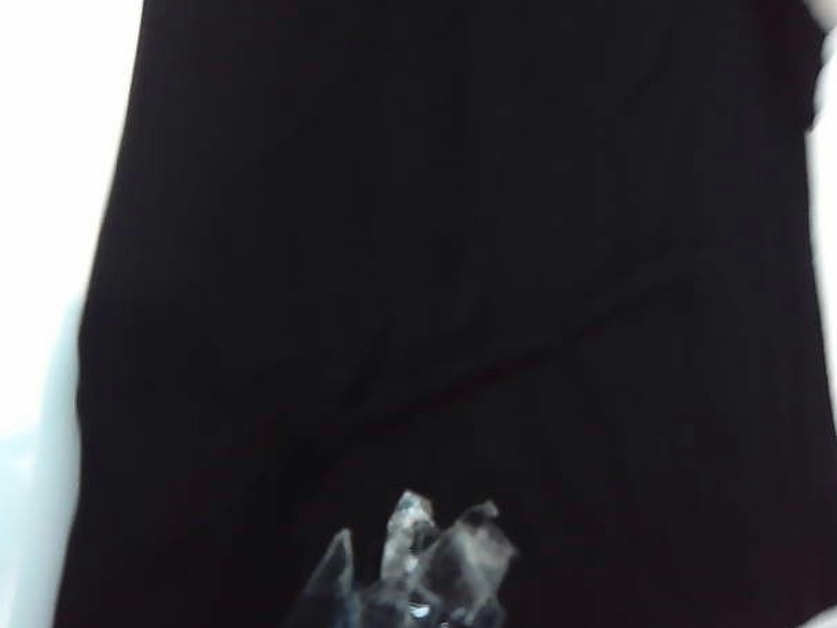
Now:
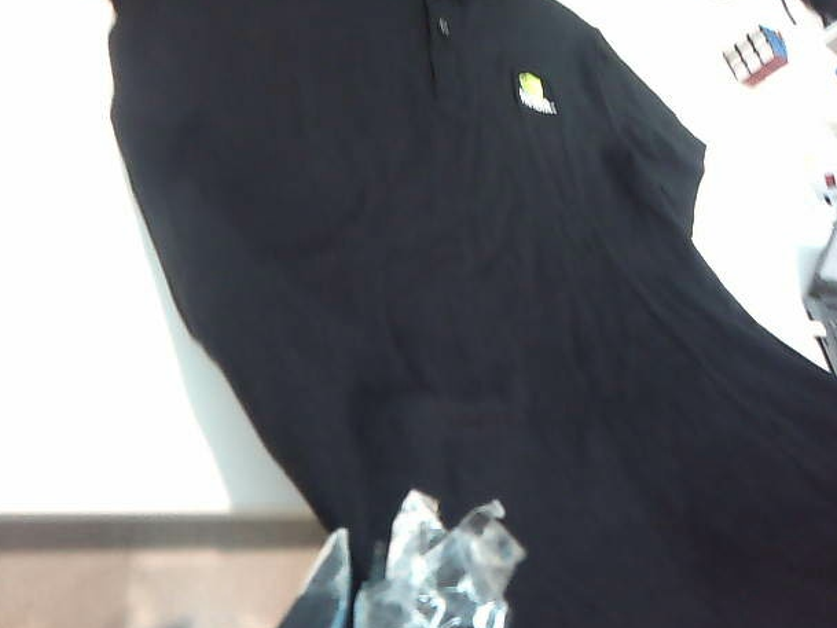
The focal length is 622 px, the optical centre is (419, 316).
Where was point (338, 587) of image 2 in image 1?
on the gripper
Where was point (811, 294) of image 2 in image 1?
out of view
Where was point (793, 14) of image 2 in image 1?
out of view
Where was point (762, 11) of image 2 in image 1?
out of view
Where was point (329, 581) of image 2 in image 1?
on the gripper
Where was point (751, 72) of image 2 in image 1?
out of view
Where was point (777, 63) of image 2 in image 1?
out of view
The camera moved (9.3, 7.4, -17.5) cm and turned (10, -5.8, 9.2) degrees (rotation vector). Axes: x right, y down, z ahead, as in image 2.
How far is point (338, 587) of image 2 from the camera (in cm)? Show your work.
Match in image 1: it moves with the camera, so can't triangulate
Estimated depth ~ 8.5 cm
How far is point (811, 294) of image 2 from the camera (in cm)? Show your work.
Match in image 1: out of view, so can't triangulate
Estimated depth ~ 73.5 cm
